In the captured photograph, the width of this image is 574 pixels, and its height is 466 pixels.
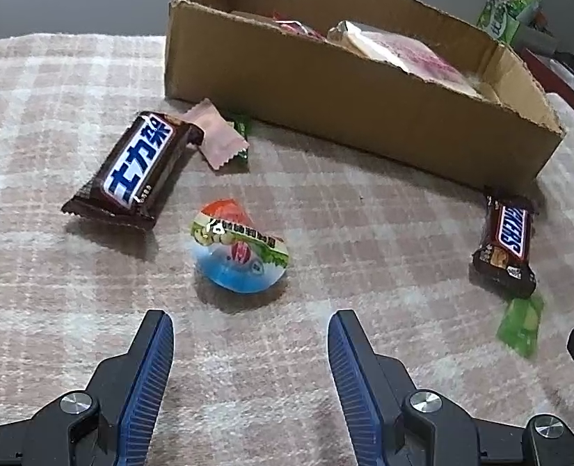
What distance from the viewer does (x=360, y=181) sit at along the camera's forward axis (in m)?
0.239

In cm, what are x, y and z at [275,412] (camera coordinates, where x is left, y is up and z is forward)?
(0.3, -6.4, 14.3)

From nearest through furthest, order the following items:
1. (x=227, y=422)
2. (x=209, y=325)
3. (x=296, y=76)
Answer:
(x=227, y=422), (x=209, y=325), (x=296, y=76)

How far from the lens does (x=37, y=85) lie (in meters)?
0.223

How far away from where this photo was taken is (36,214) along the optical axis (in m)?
0.167

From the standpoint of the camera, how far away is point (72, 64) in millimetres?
244

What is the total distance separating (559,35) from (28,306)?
1.363 metres

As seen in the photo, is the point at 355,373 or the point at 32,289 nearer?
the point at 355,373

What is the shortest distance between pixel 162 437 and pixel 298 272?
0.300 ft

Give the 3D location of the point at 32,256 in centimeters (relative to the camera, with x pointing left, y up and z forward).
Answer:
(10.4, -1.1, 15.4)

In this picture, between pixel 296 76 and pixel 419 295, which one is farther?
pixel 296 76

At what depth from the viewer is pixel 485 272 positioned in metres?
0.209

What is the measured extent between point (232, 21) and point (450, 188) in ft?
0.545

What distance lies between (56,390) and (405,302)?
0.150 m

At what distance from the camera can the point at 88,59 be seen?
0.824ft

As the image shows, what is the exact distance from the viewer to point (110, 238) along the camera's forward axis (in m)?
0.172

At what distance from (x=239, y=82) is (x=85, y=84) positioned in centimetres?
9.8

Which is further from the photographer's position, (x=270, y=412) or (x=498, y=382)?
(x=498, y=382)

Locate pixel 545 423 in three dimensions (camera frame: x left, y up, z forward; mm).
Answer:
(-55, -40, 72)

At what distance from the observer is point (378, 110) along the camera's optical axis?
230mm

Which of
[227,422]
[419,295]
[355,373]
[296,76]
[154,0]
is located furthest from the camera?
[154,0]

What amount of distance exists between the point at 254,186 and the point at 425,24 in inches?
9.78

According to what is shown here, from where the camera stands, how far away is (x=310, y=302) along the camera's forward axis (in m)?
0.179
